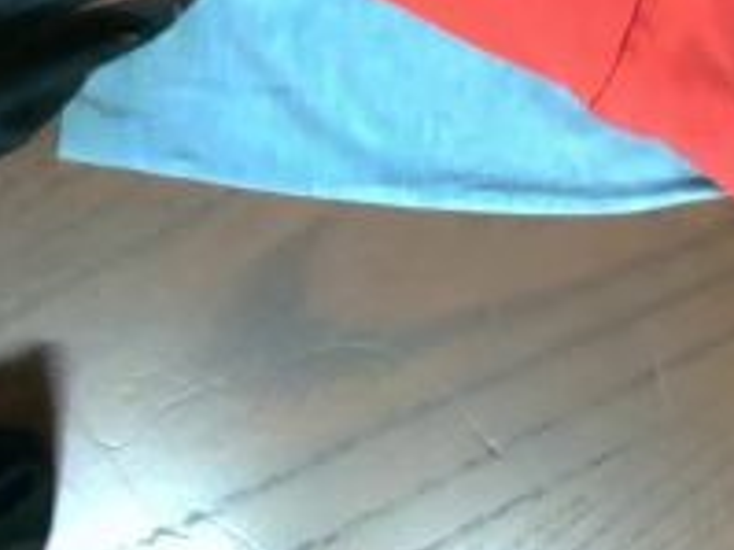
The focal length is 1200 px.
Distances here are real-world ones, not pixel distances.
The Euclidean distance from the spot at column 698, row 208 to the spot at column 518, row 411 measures 3 inches.
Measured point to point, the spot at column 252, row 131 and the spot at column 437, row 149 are 2 inches apart.
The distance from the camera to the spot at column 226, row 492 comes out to 12 inches.
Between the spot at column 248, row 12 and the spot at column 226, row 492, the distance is 5 inches.
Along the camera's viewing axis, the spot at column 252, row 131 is 11 inches out.
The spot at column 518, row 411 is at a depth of 12 inches.
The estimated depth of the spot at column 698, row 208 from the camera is 12 inches.
